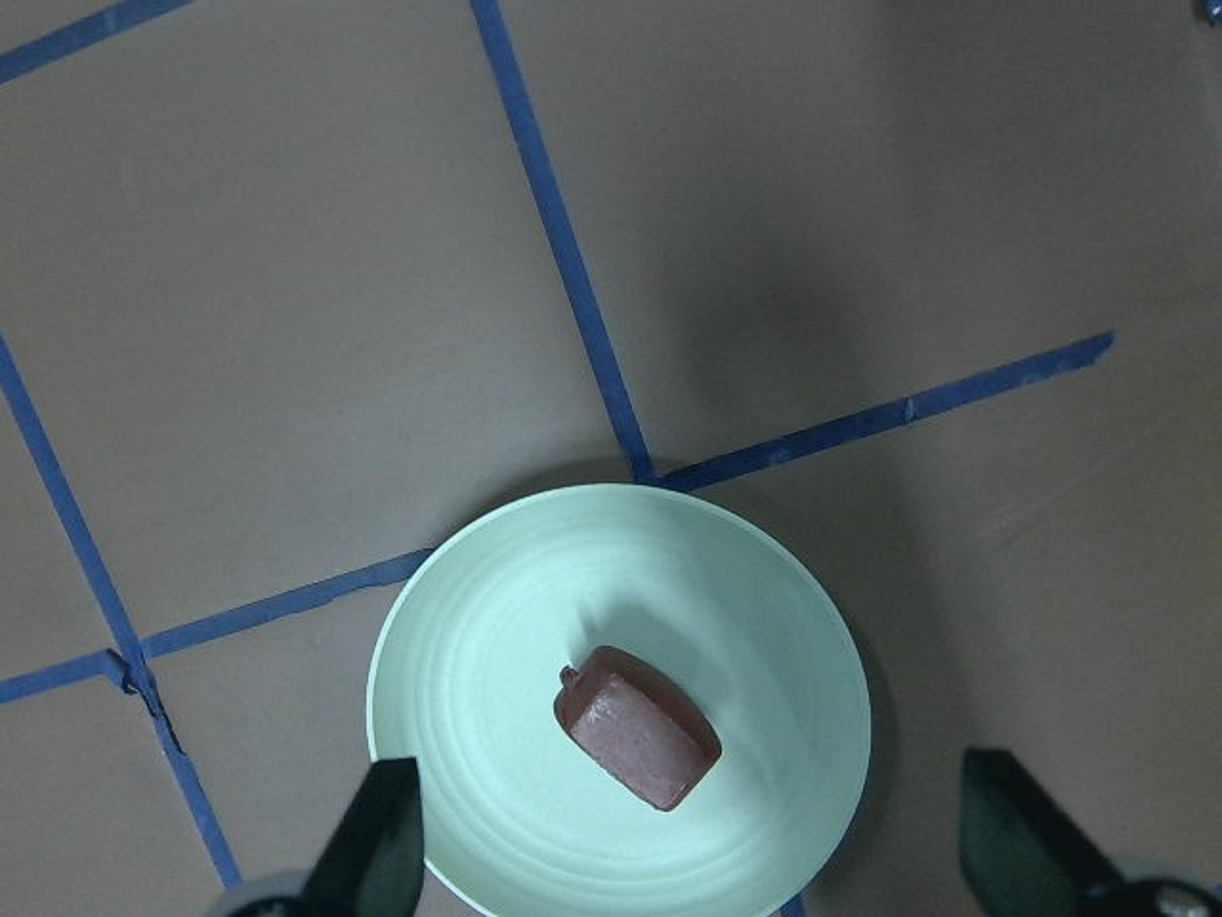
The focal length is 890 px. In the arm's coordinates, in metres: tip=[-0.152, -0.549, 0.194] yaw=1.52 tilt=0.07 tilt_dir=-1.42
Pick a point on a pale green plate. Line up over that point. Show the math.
Pale green plate: at (659, 574)
Spot straight below the gripper: (685, 546)
Offset right in the image ≈ -0.011 m
Offset up in the image ≈ -0.013 m
Image right, in the arm's axes = (cos(yaw), sin(yaw)) = (cos(1.52), sin(1.52)) = (0.051, 0.999)
Image up, in the arm's axes = (-sin(yaw), cos(yaw)) = (-0.999, 0.051)
Move = offset right × image right + offset up × image up = -0.011 × (0.051, 0.999) + (-0.013) × (-0.999, 0.051) = (0.012, -0.012) m
Goal = tip + move = (-0.152, -0.549) + (0.012, -0.012) = (-0.140, -0.561) m
Length of the move = √(0.012² + (-0.012)²) = 0.017 m
Lined up already (within 0.02 m)? 0.017 < 0.02, so yes
